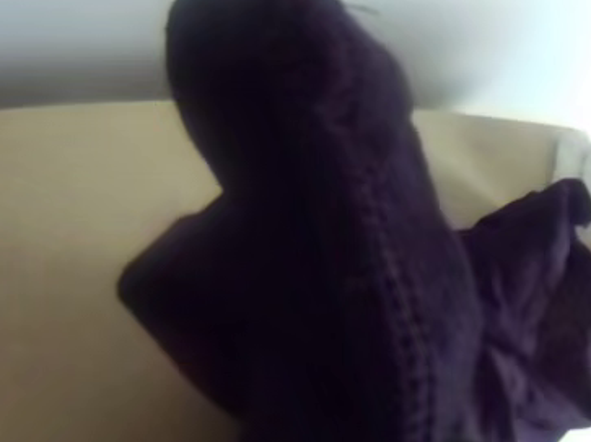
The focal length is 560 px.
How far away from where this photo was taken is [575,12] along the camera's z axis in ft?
2.19

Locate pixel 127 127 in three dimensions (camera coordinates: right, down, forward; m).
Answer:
(-0.114, -0.064, 0.366)

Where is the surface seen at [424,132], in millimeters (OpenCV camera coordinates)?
(121, -87, 528)

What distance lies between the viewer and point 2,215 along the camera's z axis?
29.6cm

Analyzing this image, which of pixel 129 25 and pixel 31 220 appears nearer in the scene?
pixel 31 220

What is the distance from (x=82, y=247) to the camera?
1.024ft

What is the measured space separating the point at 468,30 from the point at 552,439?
1.607 ft

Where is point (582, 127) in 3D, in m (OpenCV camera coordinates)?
(0.632, -0.228, 1.136)

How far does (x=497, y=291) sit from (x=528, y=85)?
22.65 inches

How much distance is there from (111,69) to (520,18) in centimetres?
49.3

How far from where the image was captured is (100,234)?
0.32 meters

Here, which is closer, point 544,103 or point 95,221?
point 95,221

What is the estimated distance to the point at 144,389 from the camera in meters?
0.29

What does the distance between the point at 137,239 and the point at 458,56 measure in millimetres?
535

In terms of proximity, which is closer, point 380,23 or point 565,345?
point 565,345

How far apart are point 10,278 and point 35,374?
0.179 ft

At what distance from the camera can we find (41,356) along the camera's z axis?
0.27m

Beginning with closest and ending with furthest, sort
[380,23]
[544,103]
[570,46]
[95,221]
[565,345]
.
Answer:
1. [95,221]
2. [565,345]
3. [380,23]
4. [570,46]
5. [544,103]

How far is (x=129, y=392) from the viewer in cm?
28.7

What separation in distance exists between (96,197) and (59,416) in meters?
0.13

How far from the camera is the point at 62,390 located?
0.884ft

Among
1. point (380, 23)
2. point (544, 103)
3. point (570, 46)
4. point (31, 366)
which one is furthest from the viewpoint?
point (544, 103)

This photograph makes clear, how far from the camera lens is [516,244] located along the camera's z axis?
425mm
